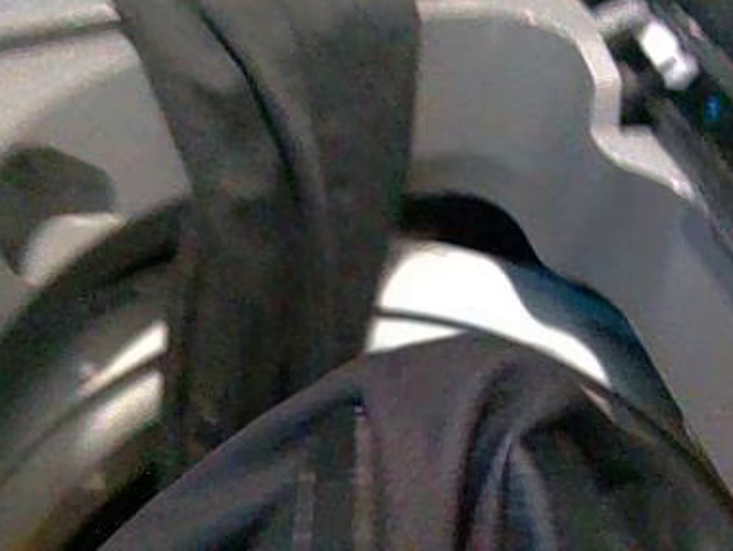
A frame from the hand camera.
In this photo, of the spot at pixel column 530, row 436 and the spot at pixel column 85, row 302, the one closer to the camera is the spot at pixel column 530, row 436.
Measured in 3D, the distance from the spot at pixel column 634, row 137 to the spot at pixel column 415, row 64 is 8.9 centimeters.
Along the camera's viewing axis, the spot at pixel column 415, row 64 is 30.9 centimeters out.
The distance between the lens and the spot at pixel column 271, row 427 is 10.5 centimeters.
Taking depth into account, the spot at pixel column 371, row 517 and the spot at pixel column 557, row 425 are 2.7 centimeters apart.
